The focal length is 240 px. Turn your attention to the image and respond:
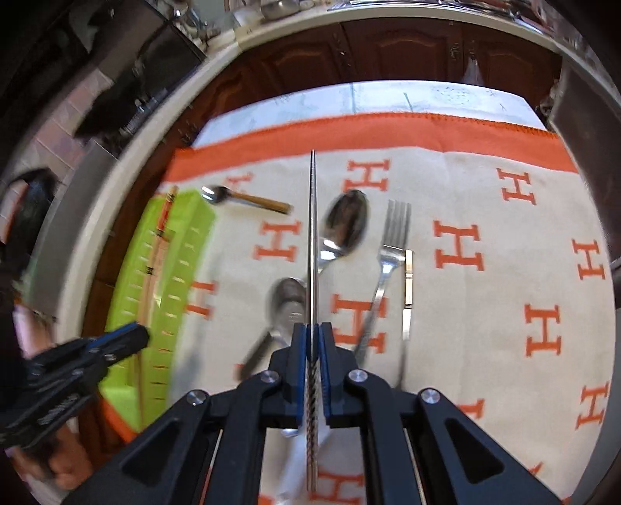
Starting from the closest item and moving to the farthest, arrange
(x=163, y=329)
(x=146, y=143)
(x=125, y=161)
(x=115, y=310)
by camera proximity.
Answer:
(x=163, y=329), (x=115, y=310), (x=125, y=161), (x=146, y=143)

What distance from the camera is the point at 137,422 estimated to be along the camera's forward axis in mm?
172

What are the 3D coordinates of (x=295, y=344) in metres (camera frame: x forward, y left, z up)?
(0.101, 0.007, -0.034)

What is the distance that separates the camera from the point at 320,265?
0.214 m

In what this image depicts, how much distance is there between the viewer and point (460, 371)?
0.473ft

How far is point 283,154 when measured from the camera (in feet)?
0.955

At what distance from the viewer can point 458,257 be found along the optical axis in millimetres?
176

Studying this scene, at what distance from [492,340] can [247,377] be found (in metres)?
0.216

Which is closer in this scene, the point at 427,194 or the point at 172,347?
the point at 427,194

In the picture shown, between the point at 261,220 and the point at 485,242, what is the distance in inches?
9.13

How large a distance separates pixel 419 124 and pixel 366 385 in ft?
0.993

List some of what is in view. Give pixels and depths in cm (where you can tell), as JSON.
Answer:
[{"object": "wood-handled spoon", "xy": [248, 199], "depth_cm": 26.8}, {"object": "metal chopstick", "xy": [313, 233]}]

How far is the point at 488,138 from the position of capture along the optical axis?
0.202 meters

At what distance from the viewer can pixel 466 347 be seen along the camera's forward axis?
0.149 metres

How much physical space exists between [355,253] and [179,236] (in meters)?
0.188

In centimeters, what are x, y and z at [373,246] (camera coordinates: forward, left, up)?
(20.6, -5.5, 1.9)

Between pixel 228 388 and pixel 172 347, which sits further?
pixel 172 347

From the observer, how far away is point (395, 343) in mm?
170
